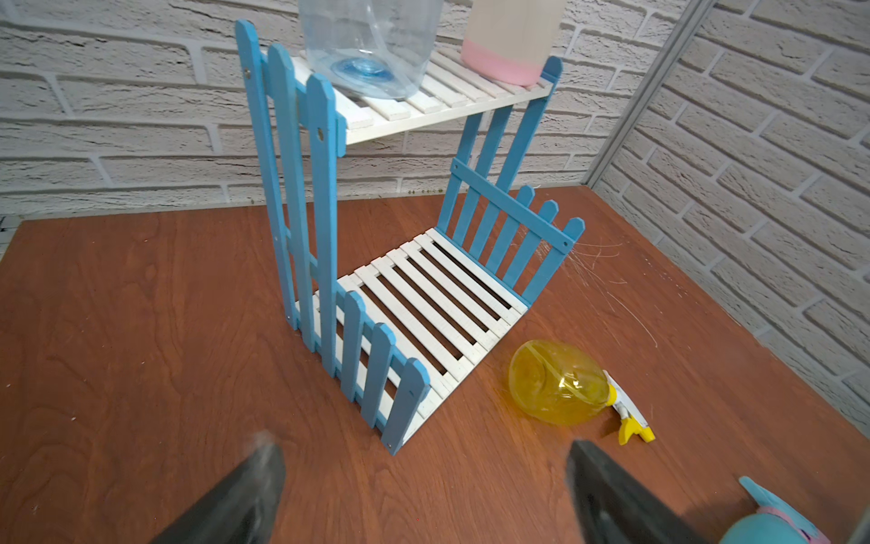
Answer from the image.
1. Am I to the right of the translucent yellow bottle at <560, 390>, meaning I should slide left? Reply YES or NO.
NO.
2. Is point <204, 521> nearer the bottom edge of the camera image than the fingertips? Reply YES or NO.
YES.
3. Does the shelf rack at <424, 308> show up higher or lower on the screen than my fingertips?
Higher.
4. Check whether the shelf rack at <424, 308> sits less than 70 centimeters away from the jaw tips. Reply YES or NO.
YES.
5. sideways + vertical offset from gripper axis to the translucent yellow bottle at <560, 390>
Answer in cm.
14.3 centimeters right, then 16.0 centimeters down.
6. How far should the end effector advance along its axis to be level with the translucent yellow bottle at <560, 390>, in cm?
18.3 centimeters.
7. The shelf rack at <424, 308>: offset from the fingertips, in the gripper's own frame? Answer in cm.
0.6 centimeters left, then 14.4 centimeters down, then 31.1 centimeters forward.
